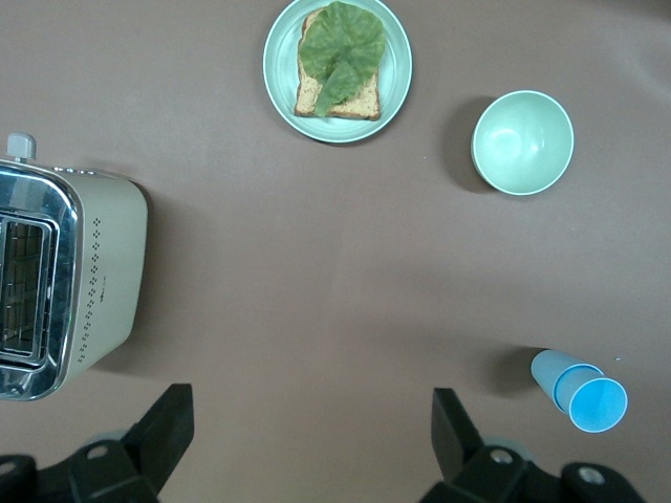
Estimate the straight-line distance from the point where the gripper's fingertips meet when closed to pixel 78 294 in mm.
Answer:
375

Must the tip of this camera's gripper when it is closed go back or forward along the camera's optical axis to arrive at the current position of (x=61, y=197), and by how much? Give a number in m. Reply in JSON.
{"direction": "forward", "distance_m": 0.238}

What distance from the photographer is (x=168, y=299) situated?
23.65 inches

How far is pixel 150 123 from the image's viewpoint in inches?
22.30

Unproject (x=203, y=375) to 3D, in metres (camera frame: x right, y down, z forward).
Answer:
(-0.206, 0.183, 0.618)

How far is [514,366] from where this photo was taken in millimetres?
632

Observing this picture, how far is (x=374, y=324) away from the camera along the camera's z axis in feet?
2.017

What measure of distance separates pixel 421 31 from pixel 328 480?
2.265ft

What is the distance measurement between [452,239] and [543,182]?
5.68 inches

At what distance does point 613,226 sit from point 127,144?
0.722m

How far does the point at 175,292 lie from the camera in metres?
0.600

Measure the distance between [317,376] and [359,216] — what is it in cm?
25.3

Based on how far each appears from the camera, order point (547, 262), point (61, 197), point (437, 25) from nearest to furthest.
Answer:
point (61, 197), point (437, 25), point (547, 262)

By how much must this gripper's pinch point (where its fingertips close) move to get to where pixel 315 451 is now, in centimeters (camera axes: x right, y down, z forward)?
(-2.7, 24.7, 47.6)

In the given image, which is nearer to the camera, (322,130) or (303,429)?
(322,130)

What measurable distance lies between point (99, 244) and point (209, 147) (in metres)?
0.206

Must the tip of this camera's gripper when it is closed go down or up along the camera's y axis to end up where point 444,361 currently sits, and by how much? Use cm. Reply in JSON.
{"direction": "down", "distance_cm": 10.0}

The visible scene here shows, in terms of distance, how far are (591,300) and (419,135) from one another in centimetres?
36.6

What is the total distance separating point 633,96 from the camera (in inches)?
22.90

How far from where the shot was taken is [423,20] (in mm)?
559

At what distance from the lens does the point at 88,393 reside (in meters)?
0.616

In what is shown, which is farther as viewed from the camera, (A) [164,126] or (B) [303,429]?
(B) [303,429]

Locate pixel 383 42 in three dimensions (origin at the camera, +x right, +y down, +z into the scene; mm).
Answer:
(59, -283, 535)

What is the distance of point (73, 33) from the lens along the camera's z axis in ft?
1.796

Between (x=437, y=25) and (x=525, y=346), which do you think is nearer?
(x=437, y=25)

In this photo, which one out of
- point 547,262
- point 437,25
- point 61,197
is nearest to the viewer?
point 61,197

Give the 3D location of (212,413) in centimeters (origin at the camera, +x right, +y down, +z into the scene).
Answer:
(-19.6, 24.4, 62.7)
